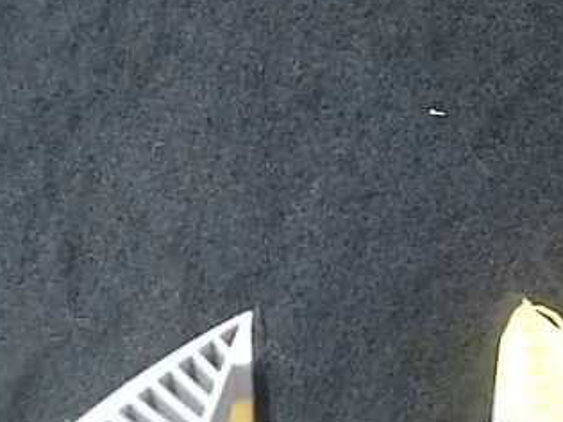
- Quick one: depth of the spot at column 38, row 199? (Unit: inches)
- Around 7.2in.
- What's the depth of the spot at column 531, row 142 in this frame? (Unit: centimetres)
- I'd say 16.6cm.
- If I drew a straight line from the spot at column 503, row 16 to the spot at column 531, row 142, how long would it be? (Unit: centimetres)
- Roughly 3.0cm.
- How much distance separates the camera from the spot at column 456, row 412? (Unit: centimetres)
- Somewhere near 15.2cm.
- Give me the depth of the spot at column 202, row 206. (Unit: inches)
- Its depth is about 6.9in.
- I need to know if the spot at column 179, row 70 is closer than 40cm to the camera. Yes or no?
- Yes.
